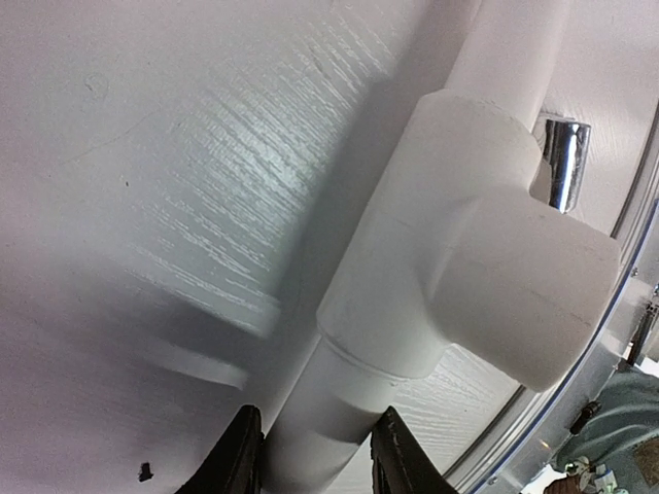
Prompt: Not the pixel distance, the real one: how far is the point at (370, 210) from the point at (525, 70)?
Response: Straight line: 47 mm.

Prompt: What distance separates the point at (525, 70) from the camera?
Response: Close to 60 mm.

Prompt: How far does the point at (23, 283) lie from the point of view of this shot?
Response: Approximately 55 mm.

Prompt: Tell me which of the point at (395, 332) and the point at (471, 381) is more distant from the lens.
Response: The point at (471, 381) lies farther out.

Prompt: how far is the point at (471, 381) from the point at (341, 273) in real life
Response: About 130 mm apart.

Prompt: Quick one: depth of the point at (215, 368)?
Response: I'd estimate 85 mm.

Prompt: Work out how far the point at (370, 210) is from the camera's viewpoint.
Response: Approximately 70 mm.

